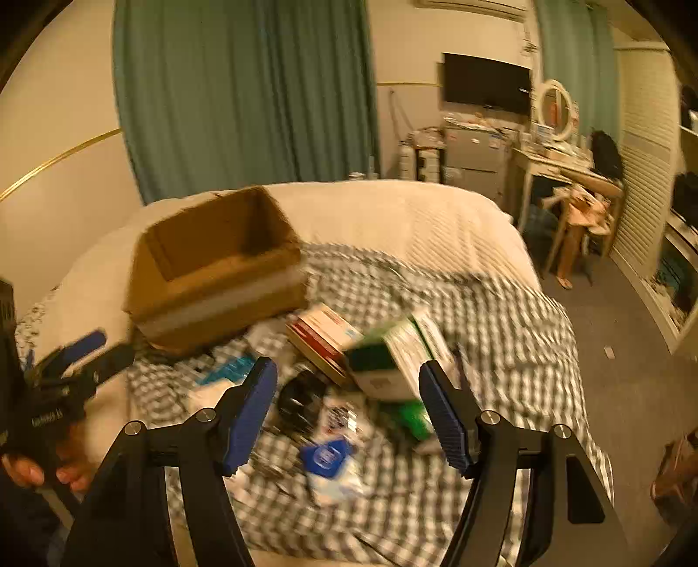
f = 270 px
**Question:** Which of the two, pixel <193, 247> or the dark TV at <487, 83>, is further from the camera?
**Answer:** dark TV at <487, 83>

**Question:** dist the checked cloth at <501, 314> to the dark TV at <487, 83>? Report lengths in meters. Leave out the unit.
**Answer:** 2.116

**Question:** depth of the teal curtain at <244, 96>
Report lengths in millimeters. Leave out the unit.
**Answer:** 1590

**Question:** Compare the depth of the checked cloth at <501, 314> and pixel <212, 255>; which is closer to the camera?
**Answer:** checked cloth at <501, 314>

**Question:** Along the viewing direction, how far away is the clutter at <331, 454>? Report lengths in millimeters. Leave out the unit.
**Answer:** 252

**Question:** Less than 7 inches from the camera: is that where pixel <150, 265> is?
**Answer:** no

